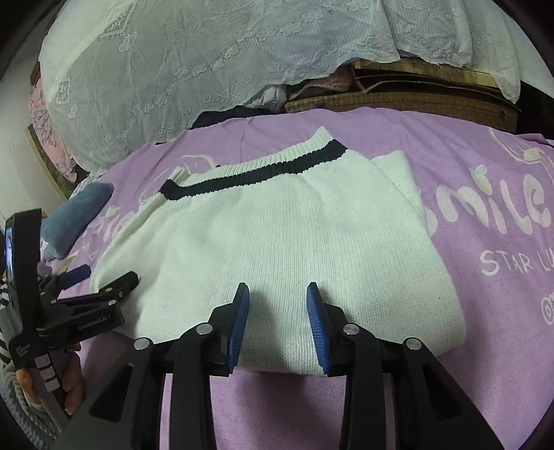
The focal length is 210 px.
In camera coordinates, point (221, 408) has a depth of 9.3 cm.
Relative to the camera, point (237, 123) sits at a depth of 37.9 cm.
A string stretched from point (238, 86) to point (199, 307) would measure 55.2 cm.
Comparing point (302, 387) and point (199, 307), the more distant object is point (199, 307).
